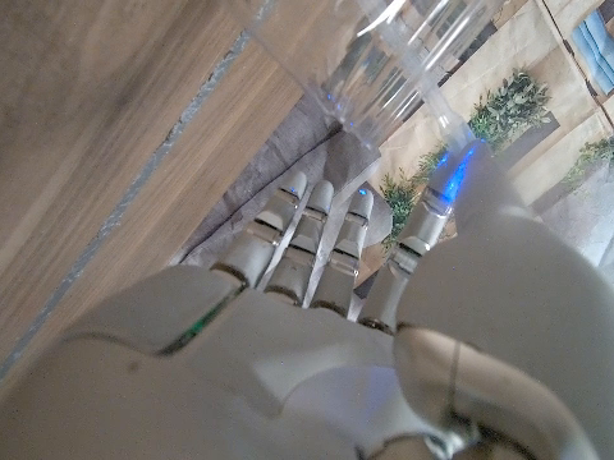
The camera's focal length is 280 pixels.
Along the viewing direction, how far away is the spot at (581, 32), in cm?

~41.6 cm

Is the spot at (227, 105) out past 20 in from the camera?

no

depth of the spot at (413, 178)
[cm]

~48.3 cm

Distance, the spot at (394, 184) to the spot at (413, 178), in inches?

~1.4 in

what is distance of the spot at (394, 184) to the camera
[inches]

~19.2 in

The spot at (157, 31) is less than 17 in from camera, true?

yes

